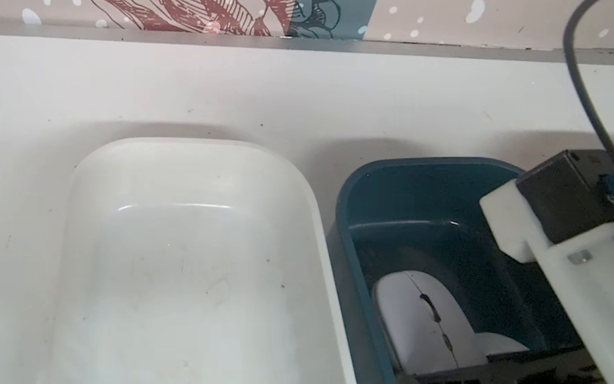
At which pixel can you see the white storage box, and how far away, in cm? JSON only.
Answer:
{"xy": [315, 251], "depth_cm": 29.5}

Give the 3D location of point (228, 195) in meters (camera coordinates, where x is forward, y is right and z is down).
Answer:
(0.345, -0.060, 0.002)

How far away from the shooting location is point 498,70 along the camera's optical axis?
54.6 centimetres

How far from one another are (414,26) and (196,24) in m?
0.24

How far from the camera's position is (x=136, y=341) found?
290mm

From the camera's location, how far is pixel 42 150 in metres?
0.33

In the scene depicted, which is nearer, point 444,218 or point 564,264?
point 564,264

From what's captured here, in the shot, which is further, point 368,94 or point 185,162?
point 368,94

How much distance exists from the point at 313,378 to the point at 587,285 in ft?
0.48

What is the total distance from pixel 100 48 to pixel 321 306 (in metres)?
0.30

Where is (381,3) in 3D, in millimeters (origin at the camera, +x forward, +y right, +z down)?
(518, 75, -191)

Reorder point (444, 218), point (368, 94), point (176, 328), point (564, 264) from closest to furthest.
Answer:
1. point (564, 264)
2. point (176, 328)
3. point (444, 218)
4. point (368, 94)

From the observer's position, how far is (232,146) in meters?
0.32

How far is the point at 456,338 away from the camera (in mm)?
311

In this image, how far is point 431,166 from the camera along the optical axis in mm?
359

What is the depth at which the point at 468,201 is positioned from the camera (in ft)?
1.29

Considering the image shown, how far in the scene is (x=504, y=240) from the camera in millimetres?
245

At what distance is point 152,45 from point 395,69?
9.76 inches
